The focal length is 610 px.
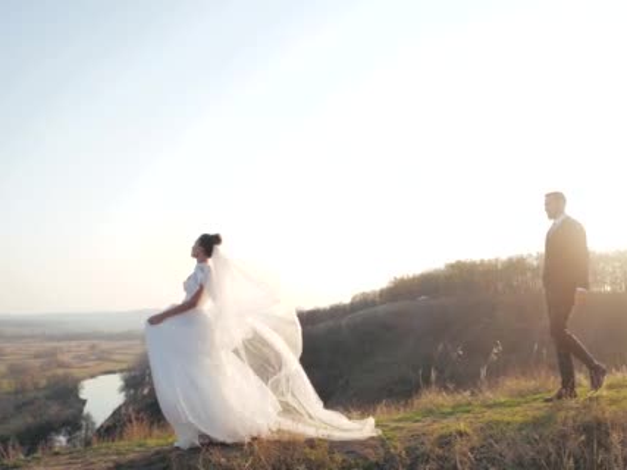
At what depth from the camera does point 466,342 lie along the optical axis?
4258 centimetres

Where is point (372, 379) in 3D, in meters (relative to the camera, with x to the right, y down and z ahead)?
(3.95, 9.73, 41.10)

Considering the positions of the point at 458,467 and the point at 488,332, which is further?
the point at 488,332

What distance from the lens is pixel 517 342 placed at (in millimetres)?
40572

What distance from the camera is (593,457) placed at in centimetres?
569

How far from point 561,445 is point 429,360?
119 ft

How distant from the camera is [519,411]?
756cm

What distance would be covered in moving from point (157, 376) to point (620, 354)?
34.4 metres

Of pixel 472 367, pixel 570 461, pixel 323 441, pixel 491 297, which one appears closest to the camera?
pixel 570 461

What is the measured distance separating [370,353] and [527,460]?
136 feet

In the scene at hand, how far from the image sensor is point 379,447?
662cm

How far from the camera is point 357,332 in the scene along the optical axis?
1918 inches

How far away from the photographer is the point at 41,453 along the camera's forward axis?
9.03m

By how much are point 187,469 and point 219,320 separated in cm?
168

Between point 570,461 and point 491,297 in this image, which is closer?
point 570,461

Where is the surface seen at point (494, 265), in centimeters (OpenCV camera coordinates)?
(1513, 254, 5104)

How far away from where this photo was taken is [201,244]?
730cm

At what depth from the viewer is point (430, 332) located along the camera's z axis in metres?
45.5

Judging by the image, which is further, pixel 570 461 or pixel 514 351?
pixel 514 351

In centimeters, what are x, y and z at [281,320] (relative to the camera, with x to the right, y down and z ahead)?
(-43, 114, 813)

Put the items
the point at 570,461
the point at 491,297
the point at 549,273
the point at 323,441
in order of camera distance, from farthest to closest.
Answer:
the point at 491,297 > the point at 549,273 > the point at 323,441 > the point at 570,461

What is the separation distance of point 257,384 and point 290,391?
49 cm

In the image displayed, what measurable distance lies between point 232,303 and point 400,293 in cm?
5035
